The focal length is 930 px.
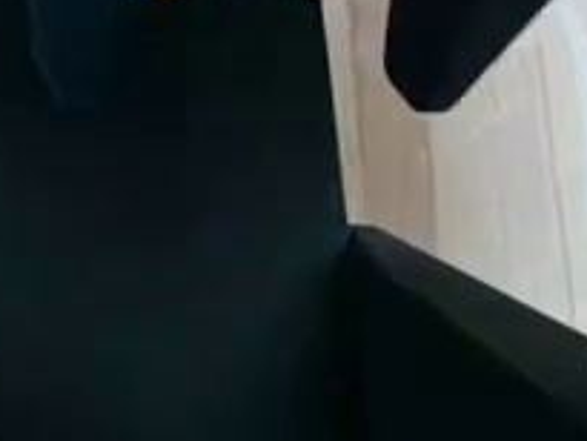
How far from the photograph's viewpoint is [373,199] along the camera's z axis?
0.176 m

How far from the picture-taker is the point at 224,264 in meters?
0.105

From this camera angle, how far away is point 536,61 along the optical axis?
0.198 metres

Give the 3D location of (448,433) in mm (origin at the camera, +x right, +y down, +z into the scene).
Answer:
(12, 18, 89)

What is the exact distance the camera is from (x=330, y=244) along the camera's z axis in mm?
109

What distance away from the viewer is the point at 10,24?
0.347 ft

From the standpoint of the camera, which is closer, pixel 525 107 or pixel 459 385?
pixel 459 385

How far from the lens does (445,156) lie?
18.4 cm

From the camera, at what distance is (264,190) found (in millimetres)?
109

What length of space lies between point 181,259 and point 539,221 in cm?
10.0

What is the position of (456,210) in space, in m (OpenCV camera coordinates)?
(0.028, -0.002, 0.182)

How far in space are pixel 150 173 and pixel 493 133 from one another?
3.90 inches

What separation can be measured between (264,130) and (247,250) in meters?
0.015

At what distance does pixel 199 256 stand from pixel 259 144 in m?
0.015

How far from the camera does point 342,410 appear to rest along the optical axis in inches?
4.12

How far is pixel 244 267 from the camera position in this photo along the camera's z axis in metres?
0.106

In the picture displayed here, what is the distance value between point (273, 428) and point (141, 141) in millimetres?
34

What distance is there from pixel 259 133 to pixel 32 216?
0.028m

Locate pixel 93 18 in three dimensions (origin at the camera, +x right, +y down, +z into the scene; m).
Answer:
(-0.021, -0.021, 0.097)

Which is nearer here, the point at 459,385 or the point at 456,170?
the point at 459,385
